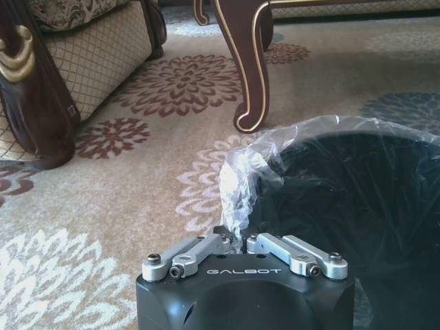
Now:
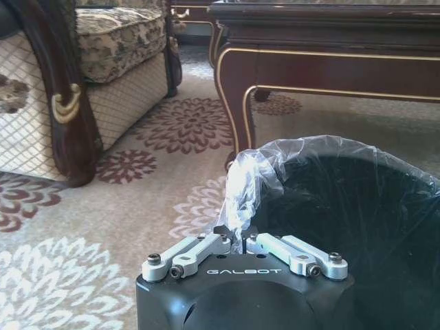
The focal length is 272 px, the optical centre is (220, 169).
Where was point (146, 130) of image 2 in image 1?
[131, 96]
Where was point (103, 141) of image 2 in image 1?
[79, 109]
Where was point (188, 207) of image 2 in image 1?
[195, 176]
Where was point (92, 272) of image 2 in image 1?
[80, 272]
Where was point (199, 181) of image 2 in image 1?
[204, 144]
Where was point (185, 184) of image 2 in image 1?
[187, 149]
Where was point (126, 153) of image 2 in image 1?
[111, 123]
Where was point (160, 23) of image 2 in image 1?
out of view
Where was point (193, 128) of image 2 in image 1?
[187, 87]
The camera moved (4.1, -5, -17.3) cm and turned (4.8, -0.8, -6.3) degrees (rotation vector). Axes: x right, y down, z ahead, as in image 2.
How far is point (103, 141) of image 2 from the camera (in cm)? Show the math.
In image 1: (79, 109)
Lens distortion: small
Without the rotation = (79, 109) rotated by (-4.8, 0.8, 6.3) degrees = (92, 118)
Parallax in y = 118 − 141 = -23 px
Pixels from centre = 118 − 169 = -51 px
Depth = (focal length × move down − pixels from centre × move ahead) ÷ parallax = (272 × (-5) − (-51) × (-17.3)) ÷ (-23) = (-1360 − 882.3) ÷ (-23) = -2242.3 ÷ (-23) = 97.5 cm
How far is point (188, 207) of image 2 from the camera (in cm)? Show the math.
In image 1: (195, 176)
Lens distortion: small
Without the rotation = (195, 176) rotated by (-4.8, 0.8, 6.3) degrees = (197, 196)
Parallax in y = 196 − 207 = -11 px
Pixels from centre = 196 − 169 = 27 px
Depth = (focal length × move down − pixels from centre × move ahead) ÷ parallax = (272 × (-5) − 27 × (-17.3)) ÷ (-11) = (-1360 − (-467.1)) ÷ (-11) = -892.9 ÷ (-11) = 81.2 cm
